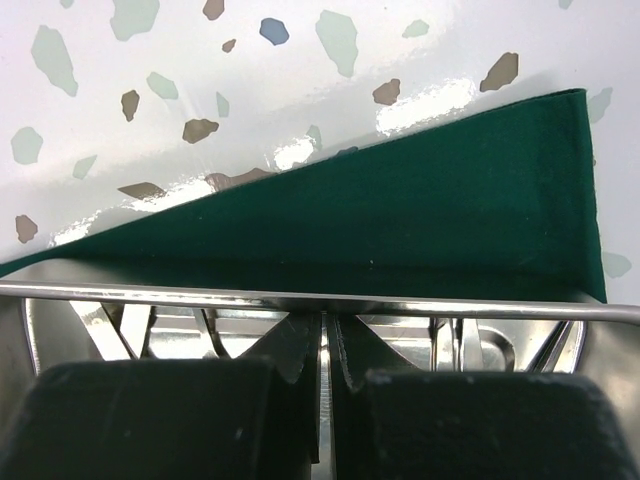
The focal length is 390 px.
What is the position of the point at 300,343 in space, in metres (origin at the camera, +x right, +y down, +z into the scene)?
(-0.006, 0.022, 0.088)

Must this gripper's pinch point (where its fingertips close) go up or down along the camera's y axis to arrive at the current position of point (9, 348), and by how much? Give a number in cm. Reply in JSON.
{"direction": "down", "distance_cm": 2.3}

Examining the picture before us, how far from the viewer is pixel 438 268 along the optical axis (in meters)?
0.149

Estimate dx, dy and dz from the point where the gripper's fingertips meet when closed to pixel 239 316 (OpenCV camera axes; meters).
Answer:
(-0.033, 0.009, 0.003)

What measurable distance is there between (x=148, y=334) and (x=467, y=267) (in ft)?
0.420

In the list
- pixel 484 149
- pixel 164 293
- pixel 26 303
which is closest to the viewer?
pixel 164 293

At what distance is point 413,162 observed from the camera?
138 mm

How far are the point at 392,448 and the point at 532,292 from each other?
4.51 inches

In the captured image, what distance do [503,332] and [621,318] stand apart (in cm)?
4.6

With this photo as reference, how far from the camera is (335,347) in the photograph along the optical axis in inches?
3.41

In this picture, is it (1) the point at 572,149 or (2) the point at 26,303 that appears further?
(2) the point at 26,303

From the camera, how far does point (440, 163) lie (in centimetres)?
13.7

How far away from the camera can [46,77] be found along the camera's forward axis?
0.439ft

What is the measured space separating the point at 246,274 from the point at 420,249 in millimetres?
64

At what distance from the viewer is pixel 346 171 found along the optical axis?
0.140 m

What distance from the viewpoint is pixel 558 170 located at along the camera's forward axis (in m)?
0.134

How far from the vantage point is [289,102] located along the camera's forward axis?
0.444 feet

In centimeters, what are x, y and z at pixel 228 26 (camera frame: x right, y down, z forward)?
(-3.3, -7.3, 12.9)

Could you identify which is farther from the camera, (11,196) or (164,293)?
(11,196)

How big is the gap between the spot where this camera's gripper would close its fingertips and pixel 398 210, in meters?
0.041

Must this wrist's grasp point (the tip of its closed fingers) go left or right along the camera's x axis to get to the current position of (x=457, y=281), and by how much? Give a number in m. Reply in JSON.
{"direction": "right", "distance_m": 0.046}

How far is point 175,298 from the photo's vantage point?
0.373 ft

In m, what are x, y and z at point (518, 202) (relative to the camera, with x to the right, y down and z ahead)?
(0.068, -0.016, 0.140)

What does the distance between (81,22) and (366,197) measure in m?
0.112

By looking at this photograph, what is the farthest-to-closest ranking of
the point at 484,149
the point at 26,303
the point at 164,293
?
the point at 26,303 > the point at 484,149 > the point at 164,293

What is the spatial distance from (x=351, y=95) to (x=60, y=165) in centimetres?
10.8
